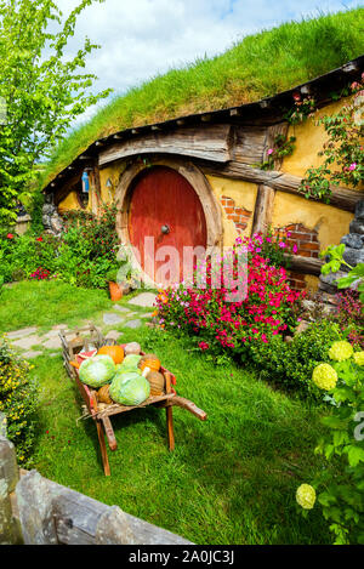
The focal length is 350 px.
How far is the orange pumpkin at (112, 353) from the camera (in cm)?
331.2
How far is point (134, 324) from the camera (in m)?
5.96
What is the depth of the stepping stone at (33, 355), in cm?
505.1
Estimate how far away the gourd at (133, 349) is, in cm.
345.4
